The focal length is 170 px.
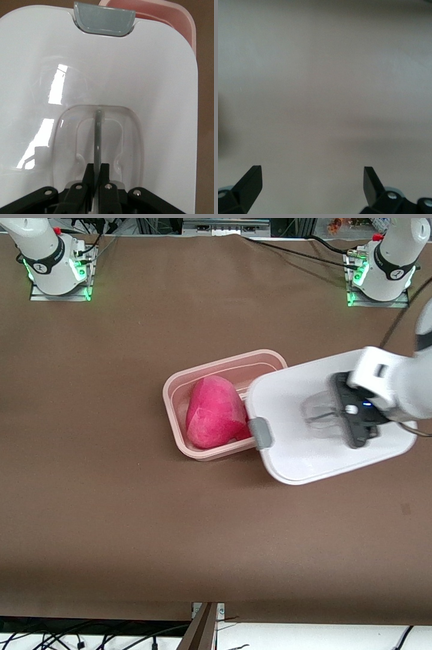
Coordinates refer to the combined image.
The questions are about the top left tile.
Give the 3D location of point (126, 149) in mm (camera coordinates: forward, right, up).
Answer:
(193, 22, -47)

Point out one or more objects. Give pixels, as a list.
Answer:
- clear recessed handle (97, 134)

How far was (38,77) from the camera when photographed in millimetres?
168

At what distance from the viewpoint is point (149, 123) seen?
0.623 feet

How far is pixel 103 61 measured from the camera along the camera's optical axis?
0.178m

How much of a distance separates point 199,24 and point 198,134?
37.1 centimetres

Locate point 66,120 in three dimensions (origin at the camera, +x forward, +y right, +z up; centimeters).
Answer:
(18.1, -4.3, -1.4)

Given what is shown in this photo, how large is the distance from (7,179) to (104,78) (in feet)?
0.443

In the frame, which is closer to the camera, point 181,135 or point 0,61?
point 0,61

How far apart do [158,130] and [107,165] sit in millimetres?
70

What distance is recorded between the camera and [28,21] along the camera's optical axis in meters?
0.155

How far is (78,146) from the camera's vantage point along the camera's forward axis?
183 mm

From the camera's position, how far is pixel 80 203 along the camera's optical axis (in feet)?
0.313

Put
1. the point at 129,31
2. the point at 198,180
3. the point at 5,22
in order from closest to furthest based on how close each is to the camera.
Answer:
the point at 5,22 → the point at 129,31 → the point at 198,180

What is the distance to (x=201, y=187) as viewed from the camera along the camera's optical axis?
0.572 m

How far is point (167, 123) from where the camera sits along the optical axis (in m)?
0.187

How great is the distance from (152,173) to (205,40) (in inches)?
22.74

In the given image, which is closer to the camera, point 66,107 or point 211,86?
point 66,107
